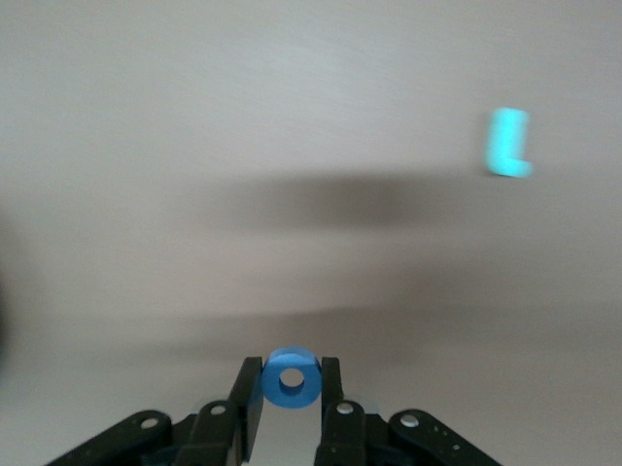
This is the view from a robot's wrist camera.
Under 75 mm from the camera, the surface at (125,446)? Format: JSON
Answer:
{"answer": false}
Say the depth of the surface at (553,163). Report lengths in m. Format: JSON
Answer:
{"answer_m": 0.194}
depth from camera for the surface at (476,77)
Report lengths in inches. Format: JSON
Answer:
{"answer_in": 7.3}
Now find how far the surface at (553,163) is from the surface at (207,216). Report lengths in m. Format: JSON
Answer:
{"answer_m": 0.187}
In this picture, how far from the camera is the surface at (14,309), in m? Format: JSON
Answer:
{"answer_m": 0.235}
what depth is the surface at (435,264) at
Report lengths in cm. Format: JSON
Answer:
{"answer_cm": 21.2}
